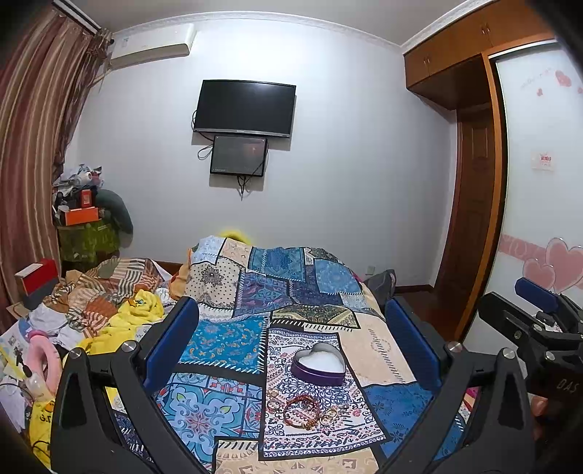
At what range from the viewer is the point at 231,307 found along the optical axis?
0.71 meters

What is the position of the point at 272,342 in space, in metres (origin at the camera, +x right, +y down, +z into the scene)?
(-0.042, 0.231, 0.444)

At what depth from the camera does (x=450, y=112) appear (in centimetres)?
172.4

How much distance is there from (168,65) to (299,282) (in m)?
2.02

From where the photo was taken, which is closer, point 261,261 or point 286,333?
point 286,333

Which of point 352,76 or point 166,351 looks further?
point 352,76

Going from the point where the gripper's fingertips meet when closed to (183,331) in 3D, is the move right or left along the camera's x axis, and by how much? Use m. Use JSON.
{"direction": "left", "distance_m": 0.050}

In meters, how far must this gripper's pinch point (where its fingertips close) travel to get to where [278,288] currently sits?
0.76

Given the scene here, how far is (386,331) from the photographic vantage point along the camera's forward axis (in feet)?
1.74

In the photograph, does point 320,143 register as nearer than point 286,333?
No

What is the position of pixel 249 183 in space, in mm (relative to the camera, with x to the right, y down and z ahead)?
(-319, -389, 1643)

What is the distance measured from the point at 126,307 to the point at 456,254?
2.48m

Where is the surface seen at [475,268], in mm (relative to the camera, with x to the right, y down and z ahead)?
(1623, 296, 1474)

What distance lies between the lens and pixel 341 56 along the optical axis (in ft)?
4.87

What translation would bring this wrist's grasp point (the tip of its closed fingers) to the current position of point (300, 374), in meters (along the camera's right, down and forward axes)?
(0.016, 0.213, 0.212)

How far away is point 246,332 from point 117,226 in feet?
5.38

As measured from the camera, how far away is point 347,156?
1.70 meters

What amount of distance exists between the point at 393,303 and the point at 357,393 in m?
0.32

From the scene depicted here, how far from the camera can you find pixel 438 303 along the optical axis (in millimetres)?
1844

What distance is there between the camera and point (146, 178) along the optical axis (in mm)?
1489

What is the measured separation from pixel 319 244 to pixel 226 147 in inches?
41.78

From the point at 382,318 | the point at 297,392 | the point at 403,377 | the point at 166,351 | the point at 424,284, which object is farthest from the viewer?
the point at 424,284

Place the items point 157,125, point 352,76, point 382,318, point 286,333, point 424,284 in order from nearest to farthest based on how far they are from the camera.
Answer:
point 286,333, point 382,318, point 157,125, point 352,76, point 424,284

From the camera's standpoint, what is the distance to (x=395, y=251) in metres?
1.98

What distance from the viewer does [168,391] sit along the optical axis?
0.26 meters

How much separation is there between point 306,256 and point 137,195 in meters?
1.47

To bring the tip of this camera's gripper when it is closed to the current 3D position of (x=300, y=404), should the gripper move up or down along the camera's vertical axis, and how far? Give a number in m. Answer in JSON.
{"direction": "down", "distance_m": 0.241}
